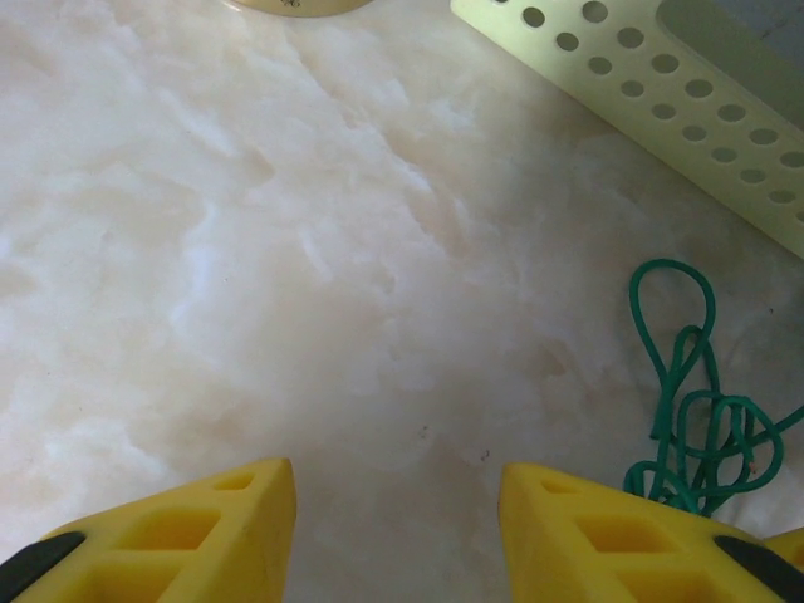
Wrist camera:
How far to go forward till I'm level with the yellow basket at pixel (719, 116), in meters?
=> 0.113 m
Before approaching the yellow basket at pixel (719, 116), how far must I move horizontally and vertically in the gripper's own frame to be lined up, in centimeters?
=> 11.1 cm right, 5.7 cm up
